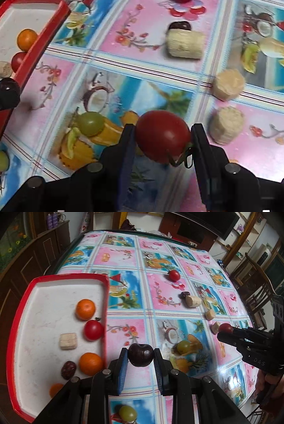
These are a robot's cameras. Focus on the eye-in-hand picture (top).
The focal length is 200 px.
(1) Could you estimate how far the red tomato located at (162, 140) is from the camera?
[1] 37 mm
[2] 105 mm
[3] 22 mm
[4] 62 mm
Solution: 2
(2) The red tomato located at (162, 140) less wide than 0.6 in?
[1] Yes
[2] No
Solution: 2
